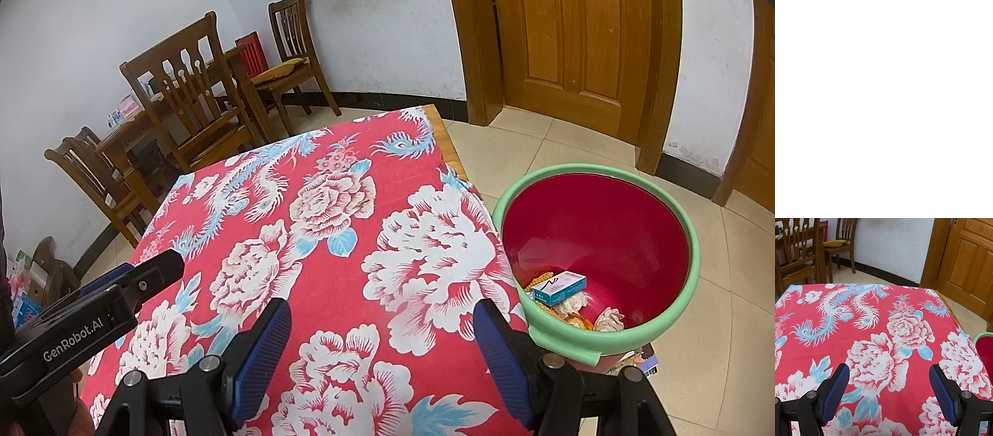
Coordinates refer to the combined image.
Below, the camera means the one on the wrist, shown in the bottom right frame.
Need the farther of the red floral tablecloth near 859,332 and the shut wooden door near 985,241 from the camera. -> The shut wooden door.
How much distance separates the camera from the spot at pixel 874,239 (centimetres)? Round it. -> 146 centimetres.
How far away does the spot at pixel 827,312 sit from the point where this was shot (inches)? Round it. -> 14 inches.
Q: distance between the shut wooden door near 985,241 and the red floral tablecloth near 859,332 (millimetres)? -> 1499 millimetres.
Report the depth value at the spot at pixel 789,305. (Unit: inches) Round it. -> 14 inches.
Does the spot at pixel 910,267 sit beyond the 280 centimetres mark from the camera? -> No.
